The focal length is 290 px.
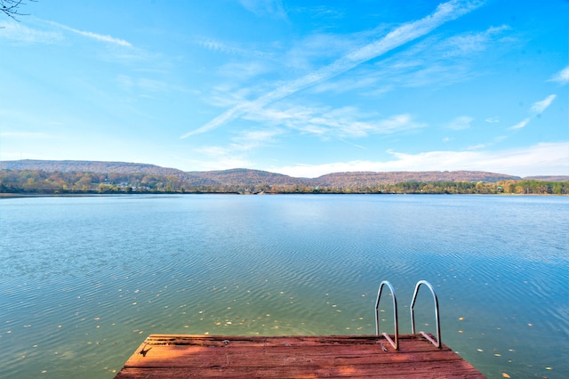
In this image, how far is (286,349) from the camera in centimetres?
436

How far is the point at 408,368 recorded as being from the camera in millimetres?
3920

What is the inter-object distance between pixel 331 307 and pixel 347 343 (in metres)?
4.12

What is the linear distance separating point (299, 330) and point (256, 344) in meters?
2.85

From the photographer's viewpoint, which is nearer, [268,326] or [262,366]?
[262,366]

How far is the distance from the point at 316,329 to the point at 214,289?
4.32 metres

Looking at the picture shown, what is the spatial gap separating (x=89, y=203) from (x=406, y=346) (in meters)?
75.5

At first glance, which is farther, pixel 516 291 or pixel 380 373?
pixel 516 291

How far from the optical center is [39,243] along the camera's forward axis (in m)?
18.0

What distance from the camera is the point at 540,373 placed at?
5324 millimetres

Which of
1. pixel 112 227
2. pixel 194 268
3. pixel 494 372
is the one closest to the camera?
pixel 494 372

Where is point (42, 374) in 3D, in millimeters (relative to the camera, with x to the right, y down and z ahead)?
(-4464, 3416, 5293)

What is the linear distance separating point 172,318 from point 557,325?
9.98 metres

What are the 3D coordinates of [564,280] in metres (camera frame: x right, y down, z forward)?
(10.82, 3.51, 11.08)

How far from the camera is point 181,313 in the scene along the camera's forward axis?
8.04m

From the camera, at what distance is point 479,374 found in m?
3.74

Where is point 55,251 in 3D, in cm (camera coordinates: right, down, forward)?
(-1257, 339, 1577)

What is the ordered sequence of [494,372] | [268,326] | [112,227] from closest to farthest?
[494,372]
[268,326]
[112,227]

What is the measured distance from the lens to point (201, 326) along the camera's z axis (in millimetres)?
7250

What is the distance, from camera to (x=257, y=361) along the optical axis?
4.02 meters

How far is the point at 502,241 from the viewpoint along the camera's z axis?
64.1 feet

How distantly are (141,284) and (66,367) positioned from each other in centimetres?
515

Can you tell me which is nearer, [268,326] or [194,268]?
[268,326]
